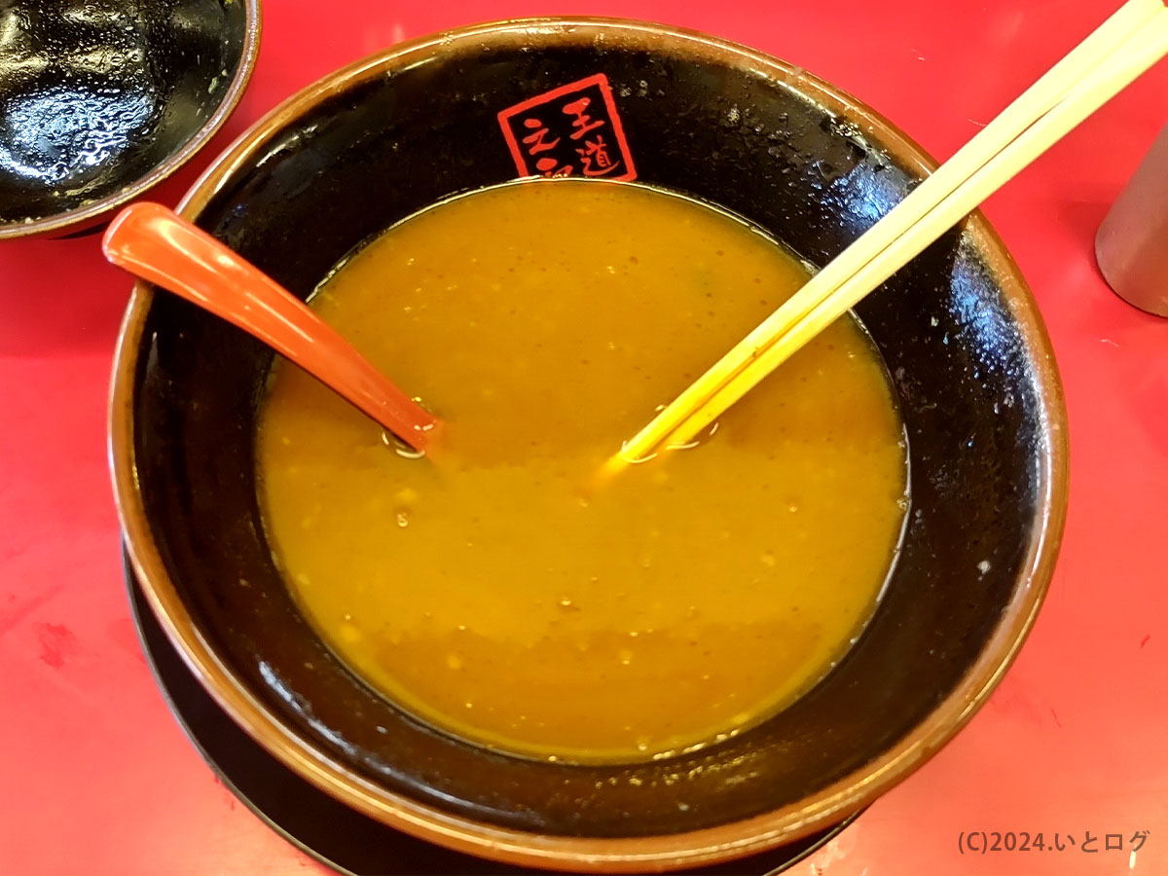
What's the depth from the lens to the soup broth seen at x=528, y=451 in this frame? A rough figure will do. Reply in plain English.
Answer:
Seen from the camera, the soup broth seen at x=528, y=451 lies at a depth of 31 centimetres.
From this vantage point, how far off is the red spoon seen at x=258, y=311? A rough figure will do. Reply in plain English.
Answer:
The distance between the lens and the red spoon seen at x=258, y=311 is 27 centimetres.
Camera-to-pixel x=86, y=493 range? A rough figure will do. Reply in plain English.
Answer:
In this image, the depth of pixel x=86, y=493 is roughly 32 centimetres.
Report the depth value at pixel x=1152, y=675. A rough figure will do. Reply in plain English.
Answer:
Measured from the camera, pixel x=1152, y=675 is 31 centimetres away.
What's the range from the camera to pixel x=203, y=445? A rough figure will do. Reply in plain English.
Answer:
Along the camera's viewing axis, pixel x=203, y=445 is 29 centimetres out.
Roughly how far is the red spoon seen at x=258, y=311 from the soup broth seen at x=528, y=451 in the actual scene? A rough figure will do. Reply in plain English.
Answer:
The actual distance between the red spoon seen at x=258, y=311 and the soup broth seen at x=528, y=451 is close to 8 centimetres.
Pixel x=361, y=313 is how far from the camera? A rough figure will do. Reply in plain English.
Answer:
From the look of it, pixel x=361, y=313 is 33 centimetres from the camera.
